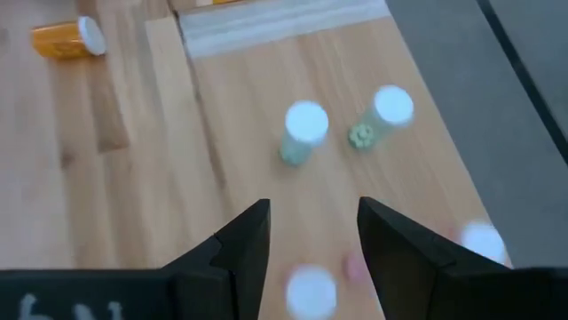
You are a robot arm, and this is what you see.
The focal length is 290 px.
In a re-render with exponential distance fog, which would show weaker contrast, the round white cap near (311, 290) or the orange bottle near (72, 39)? the orange bottle
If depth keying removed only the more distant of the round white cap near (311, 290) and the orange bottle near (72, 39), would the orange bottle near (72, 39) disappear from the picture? yes
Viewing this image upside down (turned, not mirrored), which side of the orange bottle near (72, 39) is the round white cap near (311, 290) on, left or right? left
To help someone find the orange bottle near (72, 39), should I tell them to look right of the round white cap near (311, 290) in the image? no
